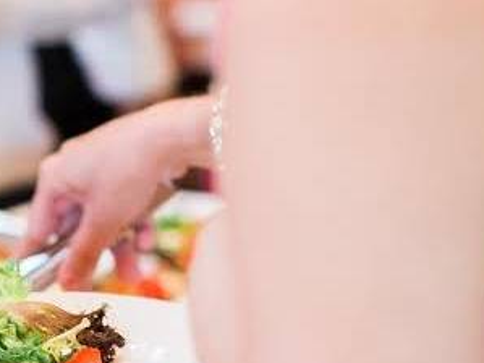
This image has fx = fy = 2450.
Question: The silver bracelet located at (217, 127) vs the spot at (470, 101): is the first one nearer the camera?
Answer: no

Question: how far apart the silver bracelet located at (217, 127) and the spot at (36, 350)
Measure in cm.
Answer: 19.2 cm

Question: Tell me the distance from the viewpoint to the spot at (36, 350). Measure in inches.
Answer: 59.3 in

